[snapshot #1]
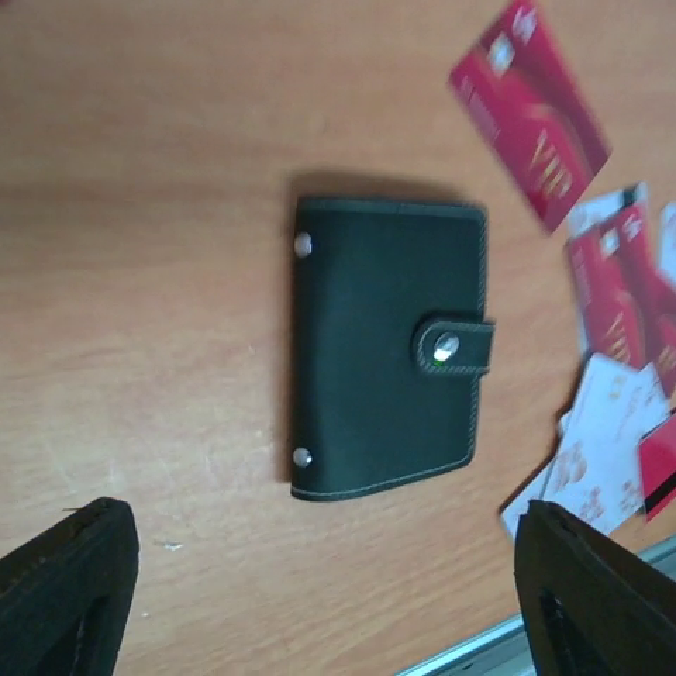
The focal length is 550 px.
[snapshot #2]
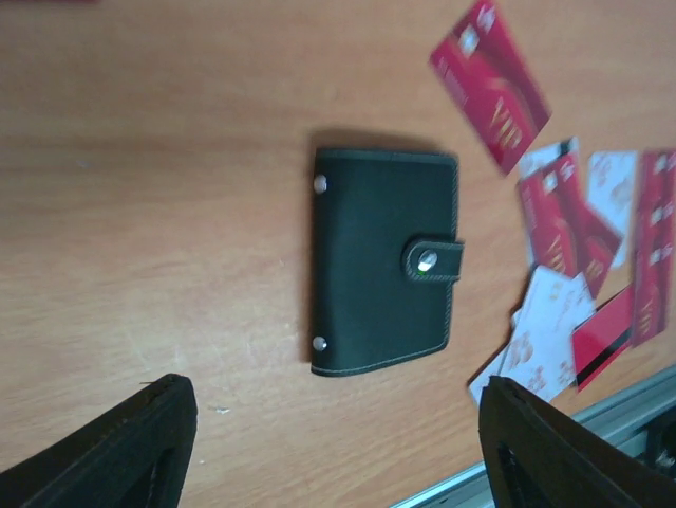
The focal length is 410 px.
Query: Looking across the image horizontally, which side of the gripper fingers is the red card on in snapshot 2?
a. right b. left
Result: a. right
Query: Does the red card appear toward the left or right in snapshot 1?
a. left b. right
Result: b. right
